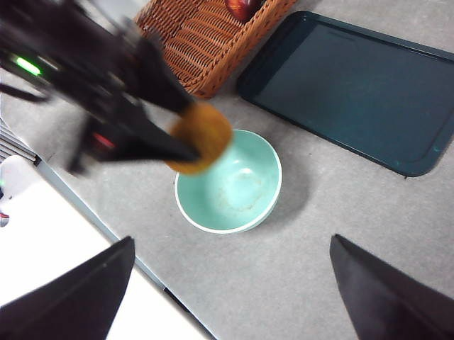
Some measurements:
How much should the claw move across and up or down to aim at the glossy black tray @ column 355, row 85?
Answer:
Right 152 millimetres, up 25 millimetres.
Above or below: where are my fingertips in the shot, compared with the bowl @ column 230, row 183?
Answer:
Below.
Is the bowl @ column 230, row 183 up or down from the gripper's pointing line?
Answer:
Down.
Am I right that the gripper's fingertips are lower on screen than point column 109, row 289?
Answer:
No.
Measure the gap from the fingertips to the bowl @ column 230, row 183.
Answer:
274 millimetres.
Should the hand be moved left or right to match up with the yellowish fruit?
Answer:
Left.
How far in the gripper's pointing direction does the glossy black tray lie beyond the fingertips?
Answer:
305 millimetres.
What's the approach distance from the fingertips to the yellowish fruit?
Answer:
148 millimetres.
